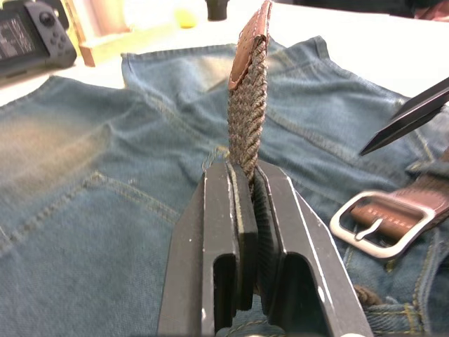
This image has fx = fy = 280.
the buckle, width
~0.044 metres.

